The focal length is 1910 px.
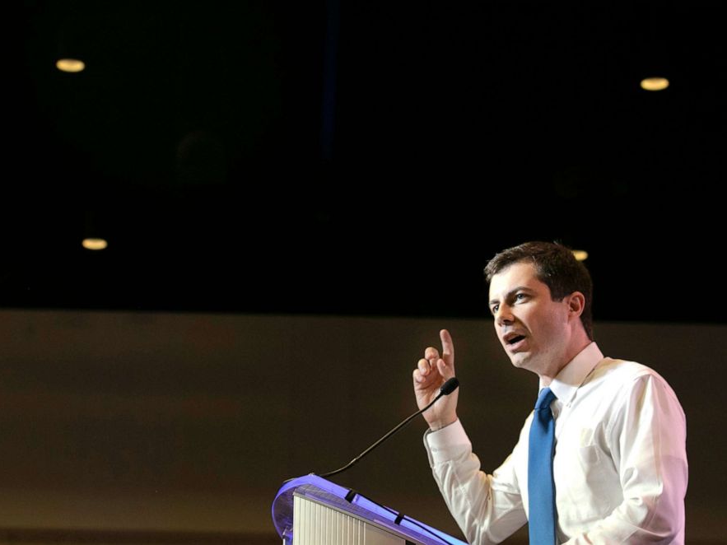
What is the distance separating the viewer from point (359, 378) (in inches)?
269

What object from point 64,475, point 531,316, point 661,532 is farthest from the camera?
point 64,475

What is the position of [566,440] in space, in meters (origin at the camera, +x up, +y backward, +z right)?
(-0.29, -3.26, 0.35)

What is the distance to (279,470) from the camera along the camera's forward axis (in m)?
6.75

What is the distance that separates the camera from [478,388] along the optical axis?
6778 mm

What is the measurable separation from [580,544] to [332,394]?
4137mm

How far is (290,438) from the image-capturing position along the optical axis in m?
6.81

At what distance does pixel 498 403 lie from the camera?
6.78 metres

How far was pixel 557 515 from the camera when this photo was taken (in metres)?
3.27

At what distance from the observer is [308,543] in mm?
2784

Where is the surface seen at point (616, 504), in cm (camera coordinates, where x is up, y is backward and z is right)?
(-38, -313, 41)

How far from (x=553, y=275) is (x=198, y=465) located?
3516mm

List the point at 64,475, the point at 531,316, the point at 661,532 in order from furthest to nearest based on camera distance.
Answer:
the point at 64,475 → the point at 531,316 → the point at 661,532

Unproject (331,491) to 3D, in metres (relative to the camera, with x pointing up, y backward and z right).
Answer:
(-0.33, -2.84, -0.05)

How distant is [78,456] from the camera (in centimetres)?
672

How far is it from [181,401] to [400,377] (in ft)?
2.58

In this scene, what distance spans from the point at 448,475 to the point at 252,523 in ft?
10.1

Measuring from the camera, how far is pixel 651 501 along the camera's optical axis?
2.76 meters

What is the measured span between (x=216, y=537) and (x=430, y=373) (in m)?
3.20

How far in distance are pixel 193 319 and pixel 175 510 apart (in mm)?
697

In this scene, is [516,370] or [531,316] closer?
[531,316]

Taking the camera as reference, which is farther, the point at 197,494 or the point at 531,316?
the point at 197,494

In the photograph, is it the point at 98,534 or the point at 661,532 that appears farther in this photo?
the point at 98,534
